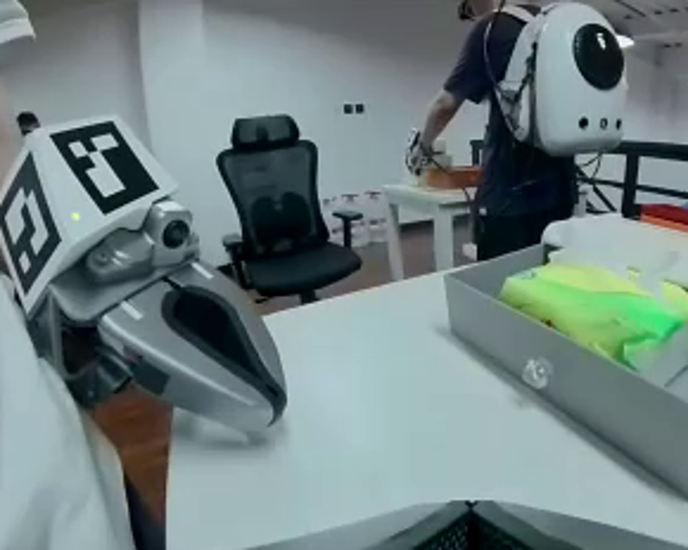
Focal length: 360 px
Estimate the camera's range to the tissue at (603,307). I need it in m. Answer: Its depth is about 0.176 m.
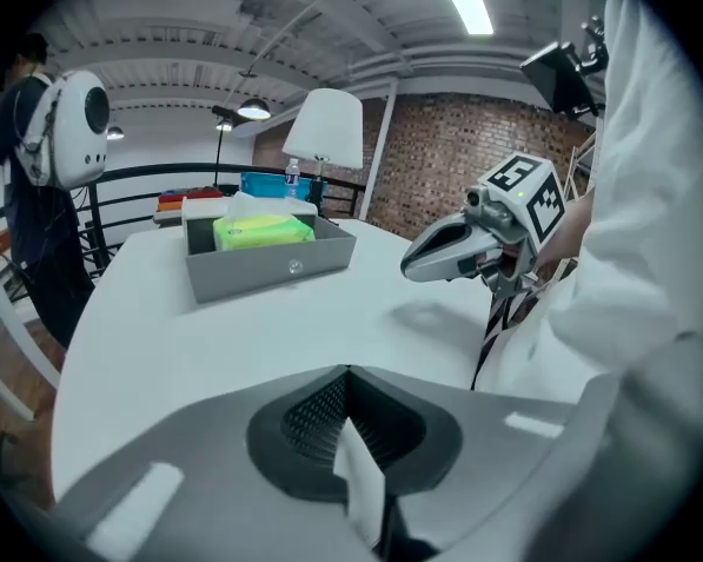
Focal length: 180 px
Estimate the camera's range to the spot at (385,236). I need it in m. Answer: Its depth is about 0.620 m.
